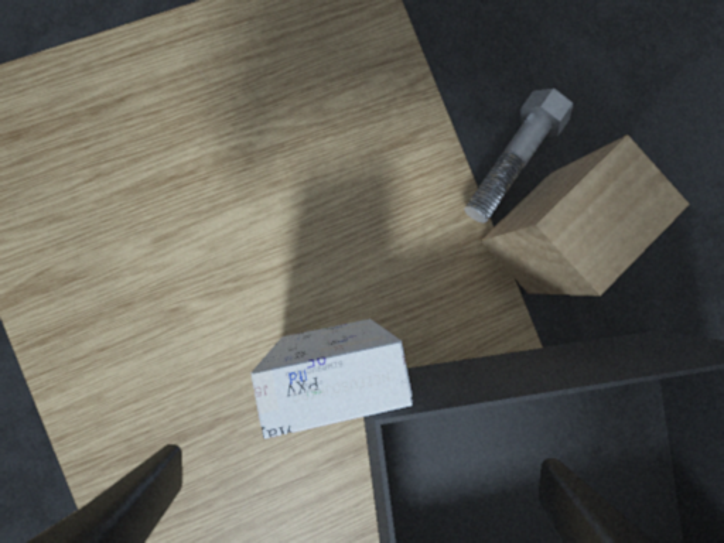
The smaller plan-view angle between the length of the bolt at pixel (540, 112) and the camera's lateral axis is 54°.
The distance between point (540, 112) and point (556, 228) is 93 millimeters.
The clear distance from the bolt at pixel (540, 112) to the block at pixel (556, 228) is 9 millimeters.
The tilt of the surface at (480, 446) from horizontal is 0°.
